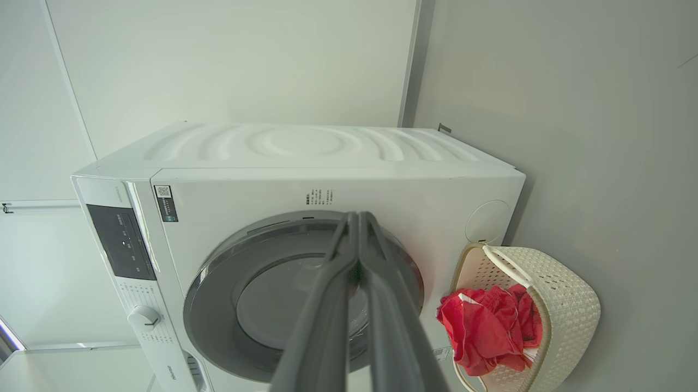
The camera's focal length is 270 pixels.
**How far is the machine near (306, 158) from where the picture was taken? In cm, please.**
I'd estimate 52.1 cm.

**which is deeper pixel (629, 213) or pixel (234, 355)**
Pixel (234, 355).

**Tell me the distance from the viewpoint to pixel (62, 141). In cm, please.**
Its depth is about 91.1 cm.

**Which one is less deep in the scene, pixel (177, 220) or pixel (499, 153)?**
Pixel (177, 220), I think.

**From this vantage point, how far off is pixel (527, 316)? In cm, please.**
It's roughly 45.8 cm from the lens.

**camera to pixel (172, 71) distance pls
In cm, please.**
About 86.6 cm.

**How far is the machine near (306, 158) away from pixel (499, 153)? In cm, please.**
roughly 45.9 cm

